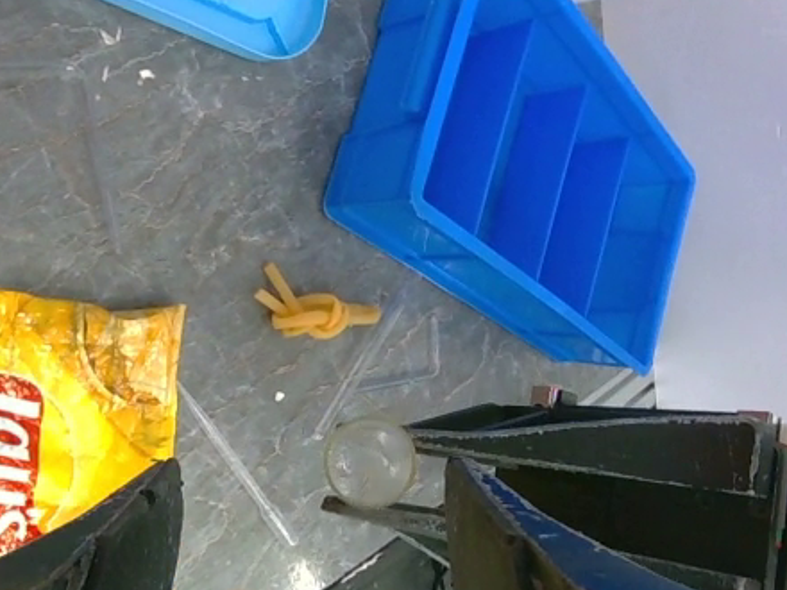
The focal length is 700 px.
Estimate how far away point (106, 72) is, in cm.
35.6
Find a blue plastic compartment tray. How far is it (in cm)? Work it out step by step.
Pixel: (474, 188)
Edge pixels: (479, 308), (572, 3)
Size in the image = sqrt((572 - 479)^2 + (308 - 3)^2) = 319 px
Real size ≈ 22.0 cm
Distance = focal length * real size / size in the image = 700 * 22.0 / 319 = 48.3 cm
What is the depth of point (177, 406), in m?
0.41
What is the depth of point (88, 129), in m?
0.35
